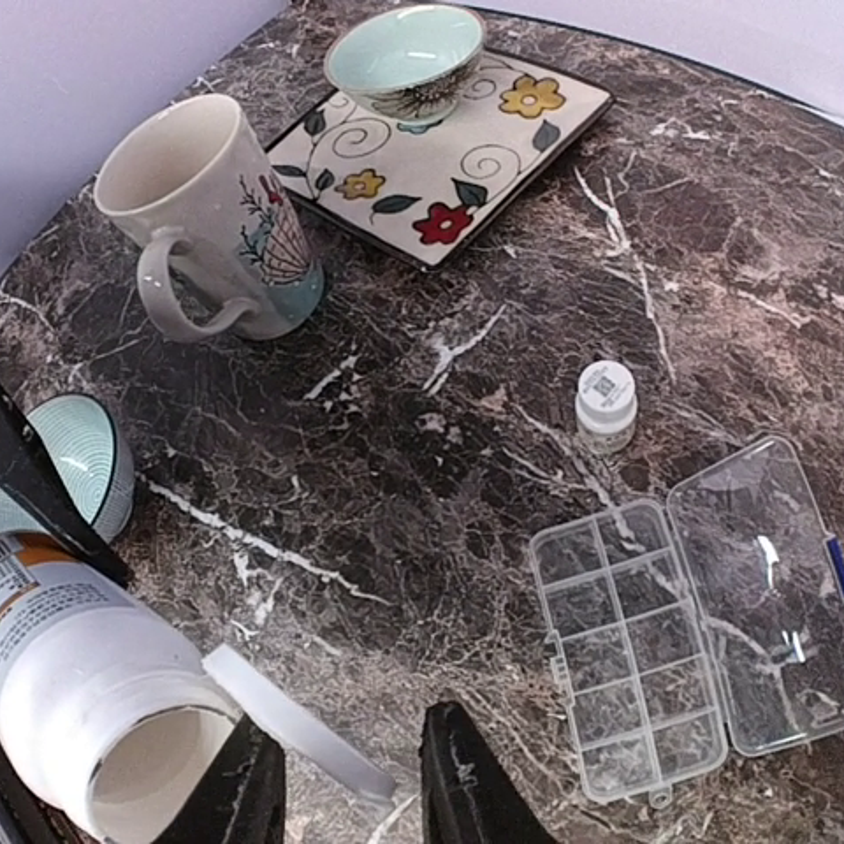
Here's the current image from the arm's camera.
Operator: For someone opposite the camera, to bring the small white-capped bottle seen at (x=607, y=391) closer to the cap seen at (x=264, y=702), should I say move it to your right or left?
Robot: Right.
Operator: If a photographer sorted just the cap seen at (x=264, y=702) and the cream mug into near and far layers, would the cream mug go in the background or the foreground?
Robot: The background.
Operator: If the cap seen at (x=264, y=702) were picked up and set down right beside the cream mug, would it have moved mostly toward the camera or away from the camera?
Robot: Away from the camera.
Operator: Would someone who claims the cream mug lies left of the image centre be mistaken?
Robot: No.
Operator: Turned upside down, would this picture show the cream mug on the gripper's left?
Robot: No.
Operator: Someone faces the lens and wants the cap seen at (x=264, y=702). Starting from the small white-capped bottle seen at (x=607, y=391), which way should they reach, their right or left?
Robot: Right.
